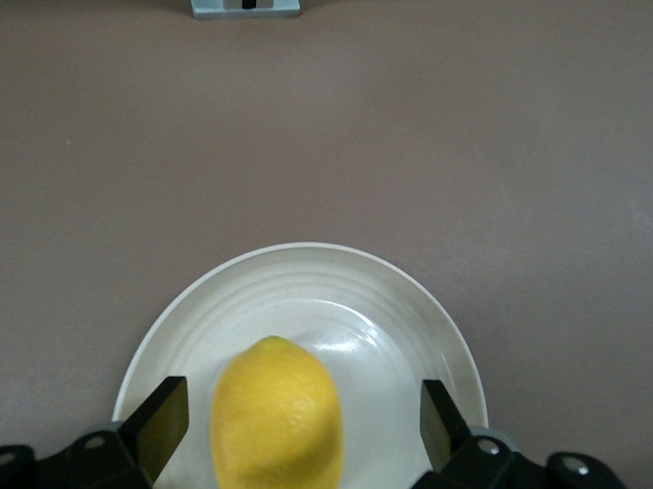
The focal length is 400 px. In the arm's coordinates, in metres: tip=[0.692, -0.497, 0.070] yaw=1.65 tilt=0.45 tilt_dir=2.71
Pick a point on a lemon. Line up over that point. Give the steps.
Lemon: pixel (275, 413)
Going straight down, the gripper lands at: (302, 397)
Error right in the image ≈ -0.012 m
Error up in the image ≈ -0.006 m
Image right, in the arm's axes = (cos(yaw), sin(yaw)) = (cos(1.65), sin(1.65)) = (-0.079, 0.997)
Image up, in the arm's axes = (-sin(yaw), cos(yaw)) = (-0.997, -0.079)
Move = error right × image right + error up × image up = -0.012 × (-0.079, 0.997) + (-0.006) × (-0.997, -0.079) = (0.007, -0.011) m
New position = tip + move = (0.692, -0.497) + (0.007, -0.011) = (0.699, -0.508) m
Length of the move = √(0.007² + (-0.011)²) = 0.013 m
Lined up already (within 0.02 m)? 0.013 < 0.02, so yes
